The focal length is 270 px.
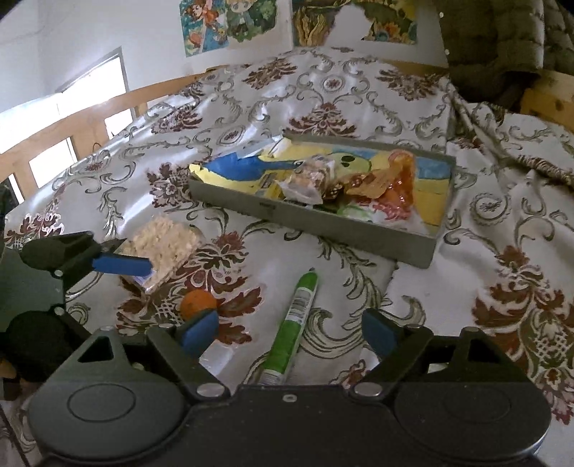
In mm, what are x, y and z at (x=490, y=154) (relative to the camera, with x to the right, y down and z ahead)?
(394, -183, 396)

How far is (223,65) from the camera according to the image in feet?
3.411

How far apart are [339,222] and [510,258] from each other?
195 mm

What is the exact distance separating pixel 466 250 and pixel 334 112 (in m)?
0.474

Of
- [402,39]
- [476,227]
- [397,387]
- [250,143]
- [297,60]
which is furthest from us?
[402,39]

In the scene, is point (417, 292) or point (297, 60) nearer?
point (417, 292)

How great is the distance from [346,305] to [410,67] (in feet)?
3.476

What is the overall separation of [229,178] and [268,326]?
0.286 m

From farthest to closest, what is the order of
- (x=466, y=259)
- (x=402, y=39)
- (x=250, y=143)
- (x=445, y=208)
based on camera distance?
1. (x=402, y=39)
2. (x=250, y=143)
3. (x=445, y=208)
4. (x=466, y=259)

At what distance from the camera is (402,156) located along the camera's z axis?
31.0 cm

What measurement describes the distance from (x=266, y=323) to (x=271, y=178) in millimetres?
240

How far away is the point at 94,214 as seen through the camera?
317 mm

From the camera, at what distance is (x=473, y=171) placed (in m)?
0.340

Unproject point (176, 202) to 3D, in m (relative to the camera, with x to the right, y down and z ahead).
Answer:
(-0.179, -0.071, 0.391)

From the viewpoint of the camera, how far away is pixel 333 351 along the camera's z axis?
0.640 feet

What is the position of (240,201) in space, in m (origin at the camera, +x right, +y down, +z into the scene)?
(-0.063, -0.058, 0.330)

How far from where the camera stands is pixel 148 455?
3.2cm

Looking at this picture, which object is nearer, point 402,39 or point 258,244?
point 258,244

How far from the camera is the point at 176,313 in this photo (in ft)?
0.751

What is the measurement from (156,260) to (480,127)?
65.8 cm

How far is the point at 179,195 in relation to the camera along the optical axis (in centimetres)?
40.1

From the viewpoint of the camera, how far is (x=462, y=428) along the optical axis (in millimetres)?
37

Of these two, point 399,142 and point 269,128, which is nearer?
point 399,142
